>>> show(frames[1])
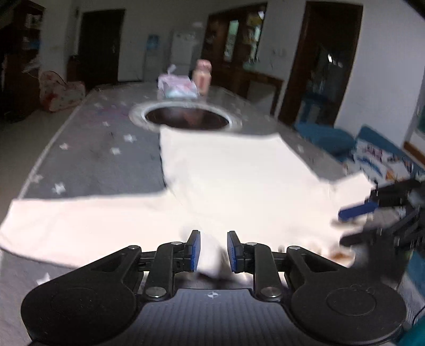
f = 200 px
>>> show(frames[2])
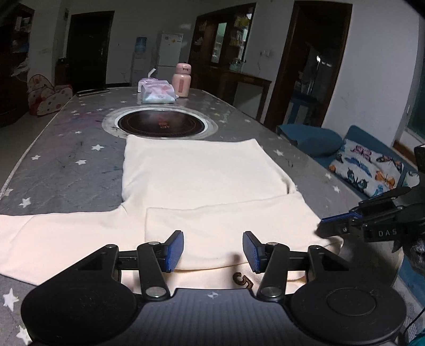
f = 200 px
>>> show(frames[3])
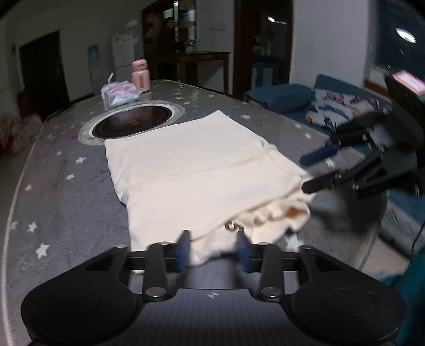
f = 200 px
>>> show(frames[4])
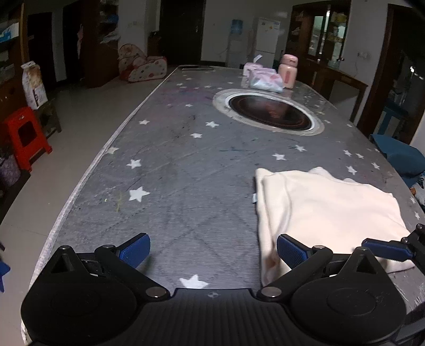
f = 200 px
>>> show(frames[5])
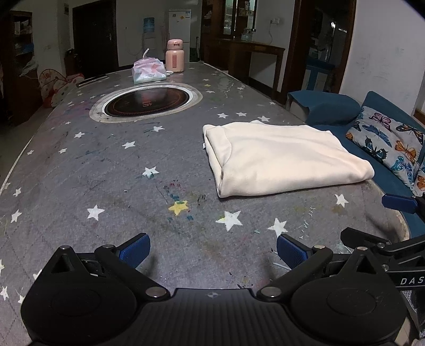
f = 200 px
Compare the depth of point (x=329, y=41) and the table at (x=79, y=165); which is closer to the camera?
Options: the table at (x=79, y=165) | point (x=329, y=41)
the table at (x=79, y=165)
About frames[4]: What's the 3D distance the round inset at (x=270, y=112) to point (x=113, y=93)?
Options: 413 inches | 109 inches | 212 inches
109 inches
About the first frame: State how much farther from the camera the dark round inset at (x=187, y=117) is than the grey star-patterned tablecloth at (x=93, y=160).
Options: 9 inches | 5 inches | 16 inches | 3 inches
9 inches
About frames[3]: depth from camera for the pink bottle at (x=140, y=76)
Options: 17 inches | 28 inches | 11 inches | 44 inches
28 inches
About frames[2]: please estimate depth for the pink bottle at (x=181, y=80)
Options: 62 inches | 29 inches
29 inches
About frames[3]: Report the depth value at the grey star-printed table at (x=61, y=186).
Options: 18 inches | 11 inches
11 inches
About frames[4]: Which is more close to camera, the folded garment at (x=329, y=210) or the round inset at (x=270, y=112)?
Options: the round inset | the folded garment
the folded garment
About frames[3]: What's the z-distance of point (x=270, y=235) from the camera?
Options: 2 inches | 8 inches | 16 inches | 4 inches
8 inches
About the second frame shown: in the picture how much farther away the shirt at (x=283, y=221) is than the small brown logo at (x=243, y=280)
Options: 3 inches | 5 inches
3 inches
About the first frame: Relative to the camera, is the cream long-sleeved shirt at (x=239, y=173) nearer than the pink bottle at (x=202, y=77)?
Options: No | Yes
Yes
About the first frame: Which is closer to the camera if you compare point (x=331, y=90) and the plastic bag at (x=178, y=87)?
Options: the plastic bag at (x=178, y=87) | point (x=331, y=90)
the plastic bag at (x=178, y=87)
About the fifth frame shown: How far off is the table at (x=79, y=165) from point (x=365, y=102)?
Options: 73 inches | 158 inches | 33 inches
73 inches
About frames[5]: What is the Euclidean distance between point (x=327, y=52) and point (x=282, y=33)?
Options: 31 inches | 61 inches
61 inches
